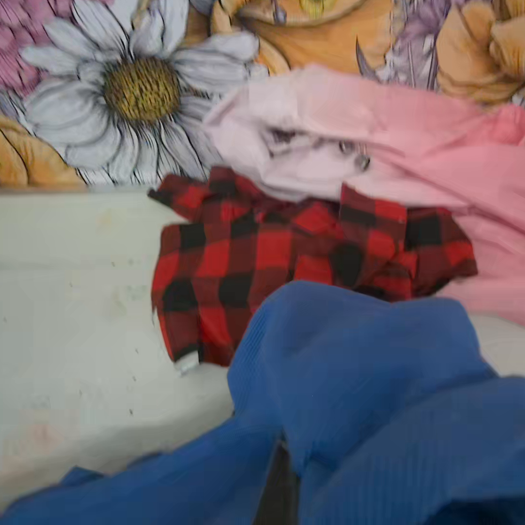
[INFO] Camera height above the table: 351 mm
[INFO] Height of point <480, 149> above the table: 144 mm
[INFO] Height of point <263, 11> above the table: 214 mm
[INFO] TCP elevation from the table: 246 mm
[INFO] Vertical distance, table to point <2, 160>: 23 mm
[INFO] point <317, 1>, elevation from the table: 225 mm
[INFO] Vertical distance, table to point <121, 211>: 0 mm
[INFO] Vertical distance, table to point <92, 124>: 80 mm
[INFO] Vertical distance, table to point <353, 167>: 127 mm
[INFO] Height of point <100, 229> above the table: 0 mm
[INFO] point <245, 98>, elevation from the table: 164 mm
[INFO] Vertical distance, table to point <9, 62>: 157 mm
